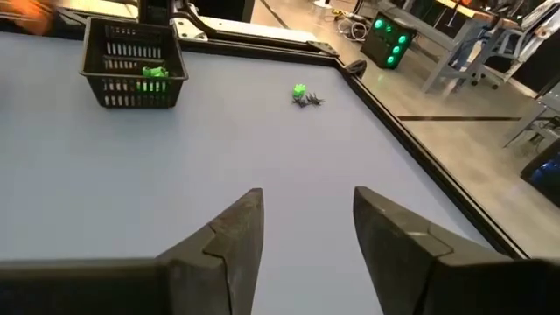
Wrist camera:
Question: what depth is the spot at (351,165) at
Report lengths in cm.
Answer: I'd say 39.6 cm.

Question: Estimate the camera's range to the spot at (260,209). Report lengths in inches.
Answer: 3.8 in.

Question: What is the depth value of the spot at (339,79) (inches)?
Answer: Maybe 23.7 in.

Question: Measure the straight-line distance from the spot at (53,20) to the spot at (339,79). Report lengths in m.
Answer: About 0.497 m apart.

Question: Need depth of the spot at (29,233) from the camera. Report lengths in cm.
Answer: I'd say 22.0 cm.

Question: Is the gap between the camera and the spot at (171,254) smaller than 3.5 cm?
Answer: No

